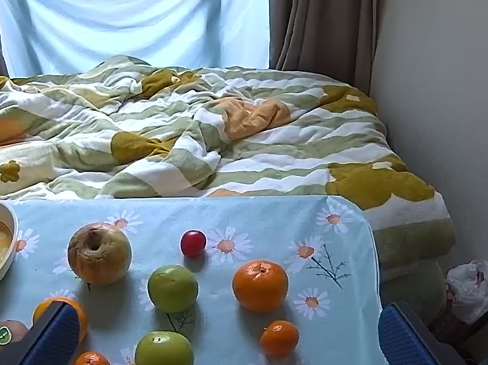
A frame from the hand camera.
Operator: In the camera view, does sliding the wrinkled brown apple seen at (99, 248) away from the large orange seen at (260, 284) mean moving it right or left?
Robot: left
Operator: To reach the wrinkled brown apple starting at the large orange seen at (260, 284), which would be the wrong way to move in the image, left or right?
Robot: right
